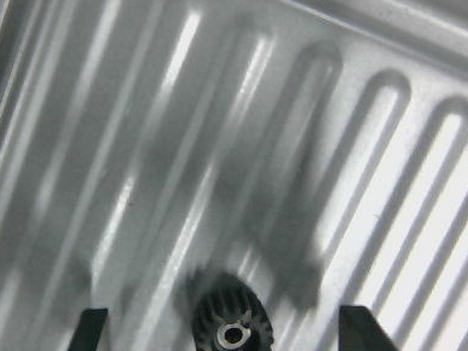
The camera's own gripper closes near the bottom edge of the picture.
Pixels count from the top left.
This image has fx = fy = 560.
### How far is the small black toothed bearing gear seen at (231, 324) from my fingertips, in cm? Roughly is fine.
1 cm

